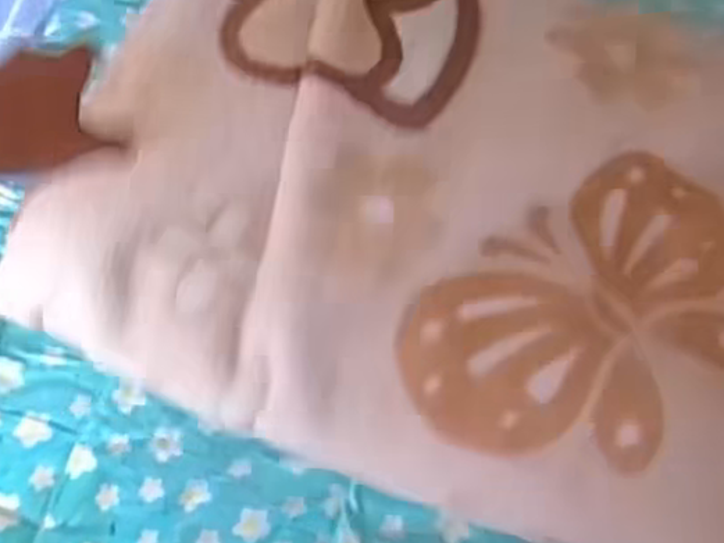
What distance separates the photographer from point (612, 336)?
2.685 ft

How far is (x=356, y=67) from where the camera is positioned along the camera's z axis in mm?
828

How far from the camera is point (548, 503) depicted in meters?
0.779

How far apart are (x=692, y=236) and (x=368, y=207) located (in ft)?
0.864

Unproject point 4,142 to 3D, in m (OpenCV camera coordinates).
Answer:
(-0.153, -0.055, 0.415)

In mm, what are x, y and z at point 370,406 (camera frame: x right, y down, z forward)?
(1, 98, 777)

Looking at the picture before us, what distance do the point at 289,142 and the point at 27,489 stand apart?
1.128 feet

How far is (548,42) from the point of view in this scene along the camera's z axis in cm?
90.5

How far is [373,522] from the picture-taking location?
32.94 inches

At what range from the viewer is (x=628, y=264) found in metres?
0.852

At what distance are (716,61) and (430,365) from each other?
381mm

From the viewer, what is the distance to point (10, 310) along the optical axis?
768 millimetres

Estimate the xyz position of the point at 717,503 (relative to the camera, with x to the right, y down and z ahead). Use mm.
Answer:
(231, 154, 771)

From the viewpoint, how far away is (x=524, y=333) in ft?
2.658

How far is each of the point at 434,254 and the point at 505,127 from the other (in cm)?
13.1

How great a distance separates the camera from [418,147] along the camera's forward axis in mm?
832
